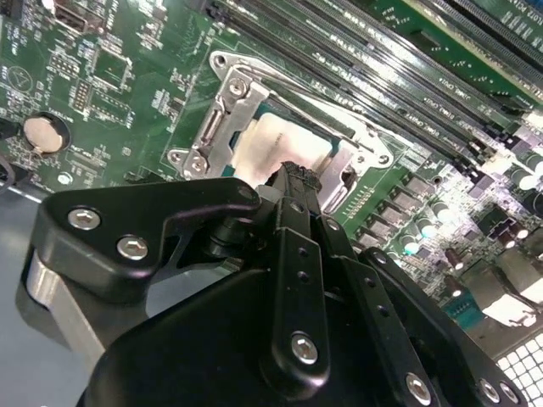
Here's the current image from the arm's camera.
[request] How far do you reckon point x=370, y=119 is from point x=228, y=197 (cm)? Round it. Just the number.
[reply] 9
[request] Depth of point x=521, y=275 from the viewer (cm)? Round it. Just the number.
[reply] 18
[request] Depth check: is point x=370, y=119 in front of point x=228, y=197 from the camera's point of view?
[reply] no
